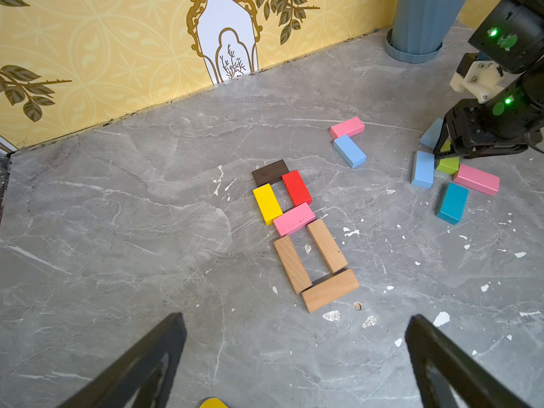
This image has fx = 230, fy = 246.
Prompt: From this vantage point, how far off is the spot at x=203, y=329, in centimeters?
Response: 31.0 centimeters

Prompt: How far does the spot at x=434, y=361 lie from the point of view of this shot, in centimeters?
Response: 7.5 centimeters

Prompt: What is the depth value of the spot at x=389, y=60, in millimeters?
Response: 520 millimeters

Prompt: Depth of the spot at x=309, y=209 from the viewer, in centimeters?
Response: 34.9 centimeters

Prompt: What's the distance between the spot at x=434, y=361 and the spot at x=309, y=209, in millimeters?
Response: 278 millimeters

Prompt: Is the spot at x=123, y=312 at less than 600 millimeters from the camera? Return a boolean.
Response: True

